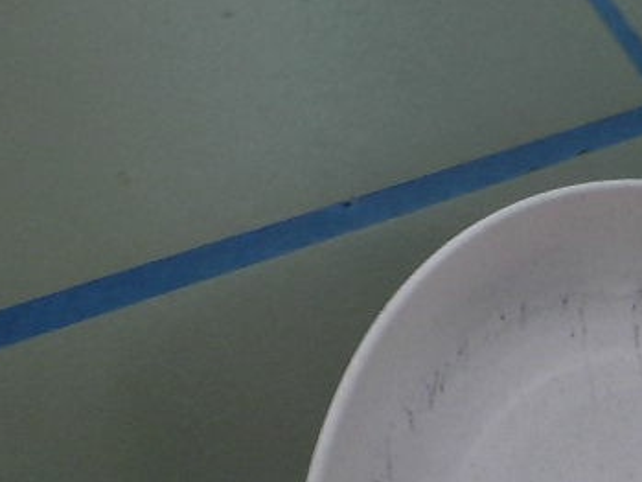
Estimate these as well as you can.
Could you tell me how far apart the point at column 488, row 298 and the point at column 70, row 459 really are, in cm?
I get 11.6 centimeters.
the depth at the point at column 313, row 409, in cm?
It's roughly 24.2 centimeters from the lens.
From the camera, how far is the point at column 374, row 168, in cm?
Estimated at 28.3 centimeters.
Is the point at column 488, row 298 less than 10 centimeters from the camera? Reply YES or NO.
NO
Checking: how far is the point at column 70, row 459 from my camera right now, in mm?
It's 216 millimeters away.
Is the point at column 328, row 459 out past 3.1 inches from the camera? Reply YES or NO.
YES
